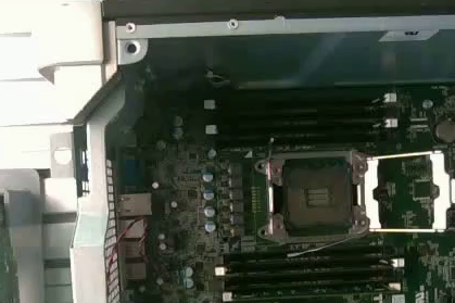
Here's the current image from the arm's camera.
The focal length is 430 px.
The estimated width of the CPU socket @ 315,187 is 8 cm.
